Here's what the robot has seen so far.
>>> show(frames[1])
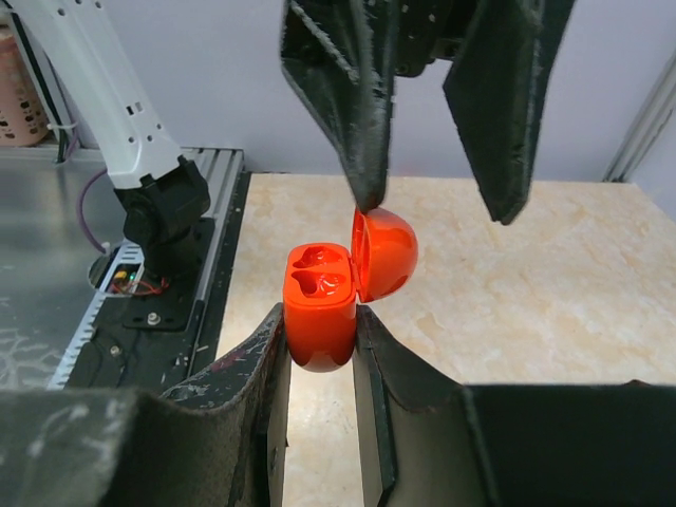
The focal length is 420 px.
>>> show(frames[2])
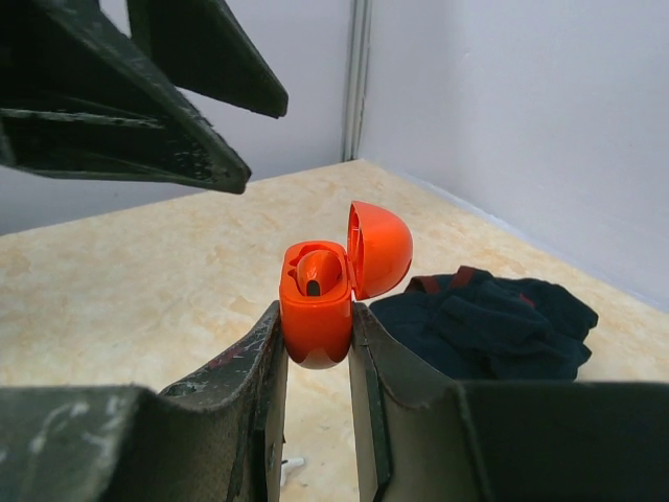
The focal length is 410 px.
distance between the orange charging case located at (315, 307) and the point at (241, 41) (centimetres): 13.9
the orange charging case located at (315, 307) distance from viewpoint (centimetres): 10.8
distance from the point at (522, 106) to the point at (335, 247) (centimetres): 62.3
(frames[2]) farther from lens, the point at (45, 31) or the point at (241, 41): point at (241, 41)
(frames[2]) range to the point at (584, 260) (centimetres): 62.0
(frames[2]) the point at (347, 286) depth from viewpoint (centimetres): 11.5
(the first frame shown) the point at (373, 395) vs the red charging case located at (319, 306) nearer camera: point at (373, 395)
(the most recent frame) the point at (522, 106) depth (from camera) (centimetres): 63.7
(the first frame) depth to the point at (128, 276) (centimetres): 51.7
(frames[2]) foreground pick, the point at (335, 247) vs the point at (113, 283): point at (335, 247)
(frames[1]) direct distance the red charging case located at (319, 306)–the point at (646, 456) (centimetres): 8.1
